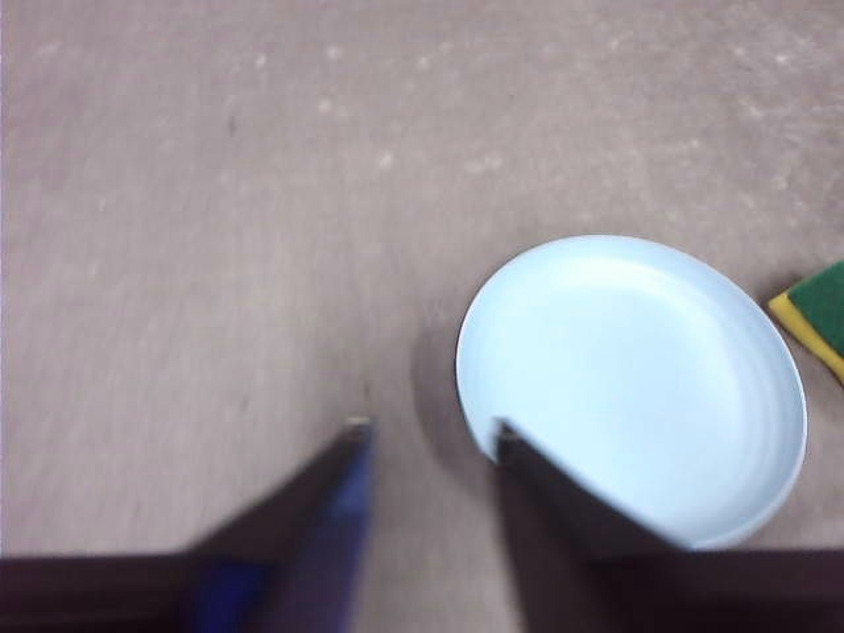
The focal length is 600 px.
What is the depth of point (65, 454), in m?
0.338
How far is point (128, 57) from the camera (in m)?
0.539
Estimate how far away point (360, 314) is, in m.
0.396
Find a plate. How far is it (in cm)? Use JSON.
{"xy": [625, 356], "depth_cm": 37.9}
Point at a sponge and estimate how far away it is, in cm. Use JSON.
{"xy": [810, 309], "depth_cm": 37.5}
